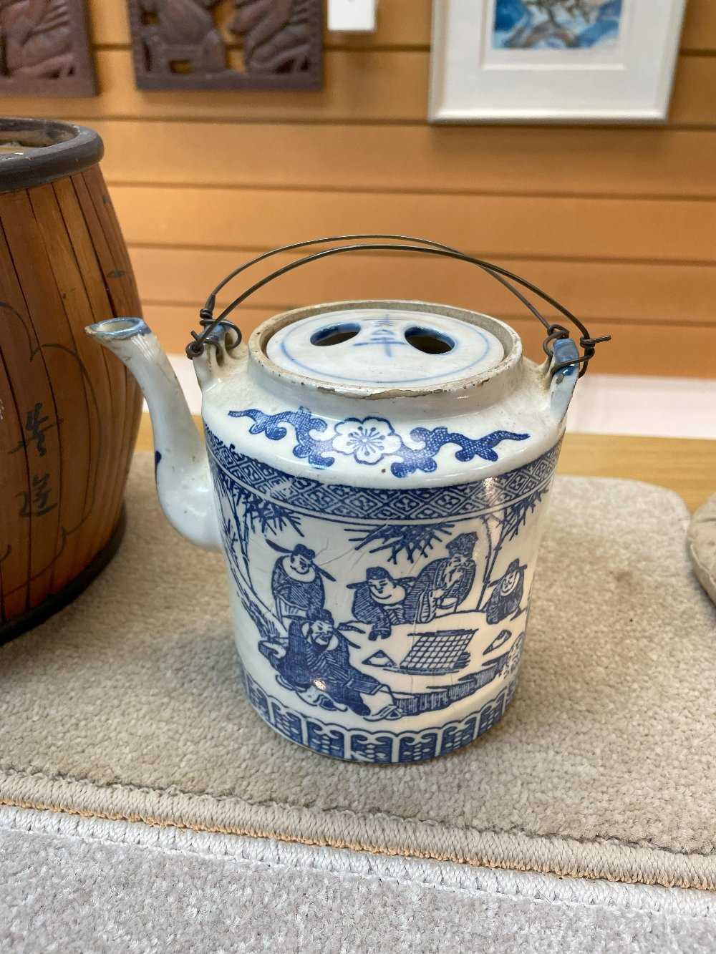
object length the metal wire handle located at (392, 245) (metres): 0.148
approx. length of the blue and white porcelain teapot (metres): 0.191
the metal wire handle located at (392, 245)–the teapot lid located at (386, 346) distance (metres): 0.037
the metal wire handle located at (392, 245) distance from lens (metres): 0.449
physical length of the teapot lid located at (386, 346) (metres): 0.088
camera-to-teapot lid located at (386, 346) distance (metres): 0.452
